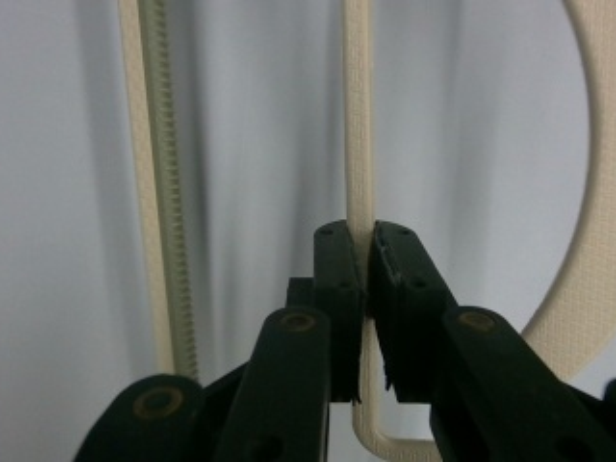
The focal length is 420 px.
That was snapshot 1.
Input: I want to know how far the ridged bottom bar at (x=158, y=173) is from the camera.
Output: about 12.4 centimetres
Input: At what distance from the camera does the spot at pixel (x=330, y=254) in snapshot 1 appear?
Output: about 8.4 centimetres
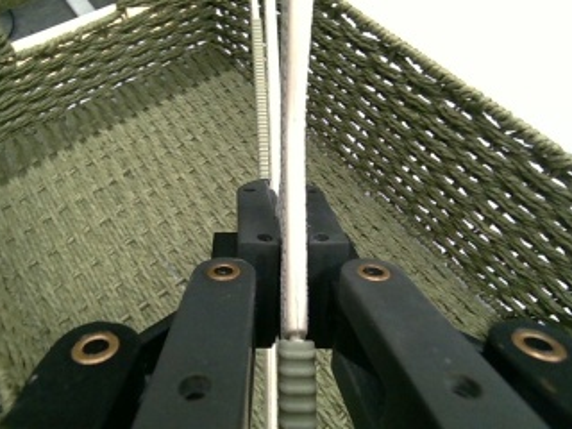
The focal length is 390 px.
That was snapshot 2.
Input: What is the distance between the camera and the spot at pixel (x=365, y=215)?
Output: about 29.6 centimetres
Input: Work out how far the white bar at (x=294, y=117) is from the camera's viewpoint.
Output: about 7.9 centimetres
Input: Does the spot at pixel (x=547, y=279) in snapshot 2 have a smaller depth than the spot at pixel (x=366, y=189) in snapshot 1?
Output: nope
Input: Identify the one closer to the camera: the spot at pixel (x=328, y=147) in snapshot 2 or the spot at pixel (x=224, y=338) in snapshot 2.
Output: the spot at pixel (x=224, y=338) in snapshot 2
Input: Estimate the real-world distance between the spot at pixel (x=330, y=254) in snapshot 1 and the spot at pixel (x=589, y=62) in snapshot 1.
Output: about 6.4 centimetres
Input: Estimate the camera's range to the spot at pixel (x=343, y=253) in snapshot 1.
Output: about 8.4 centimetres
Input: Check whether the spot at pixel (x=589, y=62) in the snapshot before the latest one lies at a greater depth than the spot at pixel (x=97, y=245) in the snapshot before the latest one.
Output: nope
